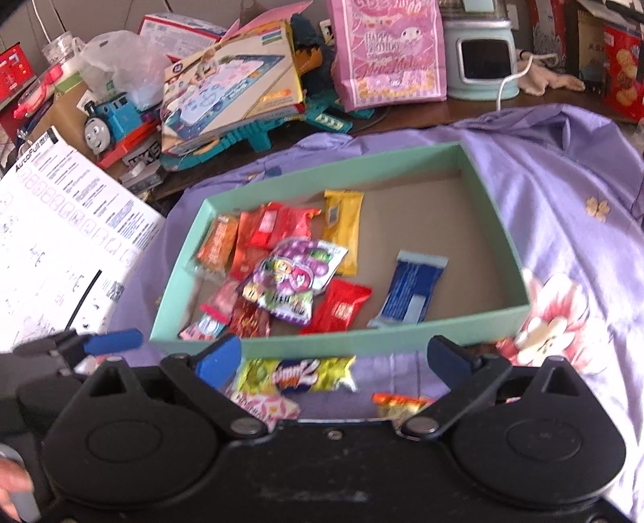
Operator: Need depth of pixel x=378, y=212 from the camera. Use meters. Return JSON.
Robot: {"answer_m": 0.377}
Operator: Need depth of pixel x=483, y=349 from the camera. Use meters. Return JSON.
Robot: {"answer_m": 0.233}
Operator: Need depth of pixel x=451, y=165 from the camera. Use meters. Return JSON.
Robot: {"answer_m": 0.363}
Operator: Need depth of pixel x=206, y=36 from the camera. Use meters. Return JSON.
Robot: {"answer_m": 0.572}
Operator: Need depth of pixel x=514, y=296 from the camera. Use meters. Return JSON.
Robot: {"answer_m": 0.229}
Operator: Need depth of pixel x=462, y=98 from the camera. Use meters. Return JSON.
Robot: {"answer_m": 0.496}
